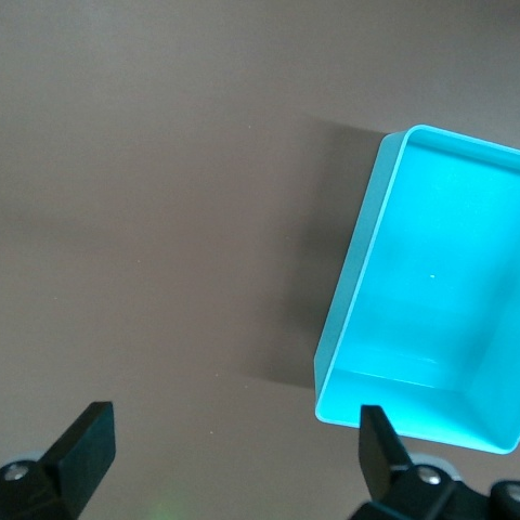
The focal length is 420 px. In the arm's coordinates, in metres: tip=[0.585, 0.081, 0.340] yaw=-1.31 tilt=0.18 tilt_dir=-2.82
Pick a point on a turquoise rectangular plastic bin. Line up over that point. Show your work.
Turquoise rectangular plastic bin: at (476, 268)
Where the gripper would land: (251, 228)
Error right in the picture ≈ 0.275 m
Error up in the picture ≈ -0.056 m
Picture right, in the arm's axes = (cos(yaw), sin(yaw)) = (cos(-1.31), sin(-1.31)) = (0.258, -0.966)
Picture up, in the arm's axes = (-sin(yaw), cos(yaw)) = (0.966, 0.258)
Move = error right · picture right + error up · picture up = 0.275 · (0.258, -0.966) + (-0.056) · (0.966, 0.258) = (0.017, -0.280) m
New position = tip + move = (0.585, 0.081) + (0.017, -0.280) = (0.602, -0.199) m
Distance to move = √(0.017² + (-0.280)²) = 0.281 m
Lined up before the move (within 0.02 m)? 0.281 ≥ 0.02, so no
